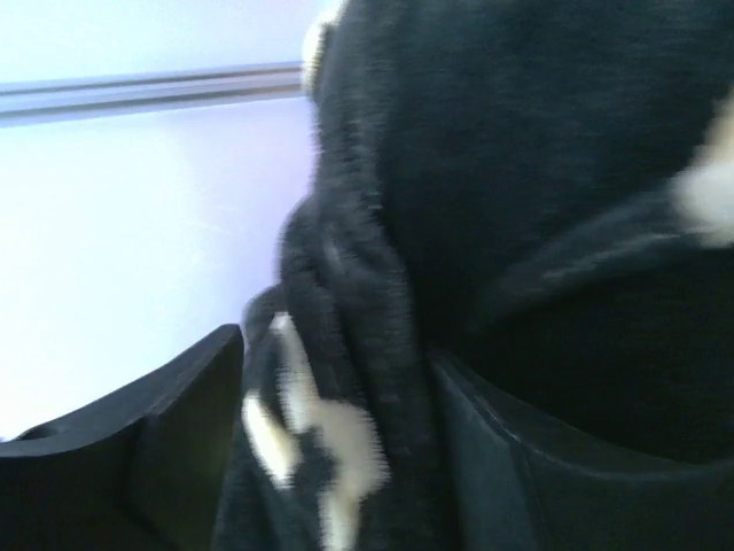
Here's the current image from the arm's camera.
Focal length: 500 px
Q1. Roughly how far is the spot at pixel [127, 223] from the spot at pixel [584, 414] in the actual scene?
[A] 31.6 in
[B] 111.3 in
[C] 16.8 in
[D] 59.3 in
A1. C

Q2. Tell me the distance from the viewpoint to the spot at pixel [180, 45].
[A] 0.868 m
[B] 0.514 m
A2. B

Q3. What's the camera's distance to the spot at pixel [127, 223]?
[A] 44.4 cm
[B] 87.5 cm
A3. A

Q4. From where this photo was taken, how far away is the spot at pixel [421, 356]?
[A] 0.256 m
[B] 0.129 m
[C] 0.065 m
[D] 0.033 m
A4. B

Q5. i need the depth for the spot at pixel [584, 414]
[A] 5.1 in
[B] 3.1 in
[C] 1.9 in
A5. A

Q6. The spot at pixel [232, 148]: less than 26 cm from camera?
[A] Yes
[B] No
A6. B

